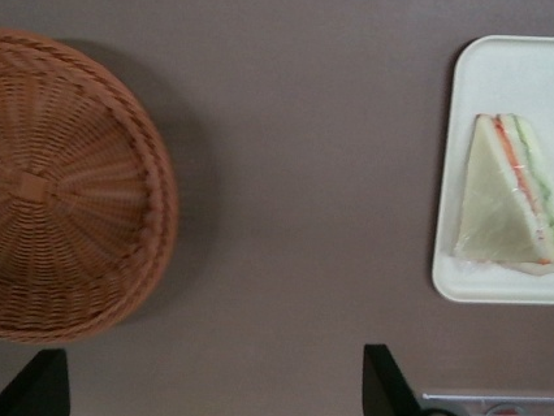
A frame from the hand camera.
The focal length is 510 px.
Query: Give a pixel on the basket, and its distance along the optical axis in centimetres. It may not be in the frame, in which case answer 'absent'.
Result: (16, 182), 49.3 centimeters
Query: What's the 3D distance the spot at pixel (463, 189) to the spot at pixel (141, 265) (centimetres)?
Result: Close to 32.1 centimeters.
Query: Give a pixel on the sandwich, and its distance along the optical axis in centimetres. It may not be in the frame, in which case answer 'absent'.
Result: (513, 199), 44.0 centimeters
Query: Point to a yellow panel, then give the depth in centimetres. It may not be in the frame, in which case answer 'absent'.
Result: absent
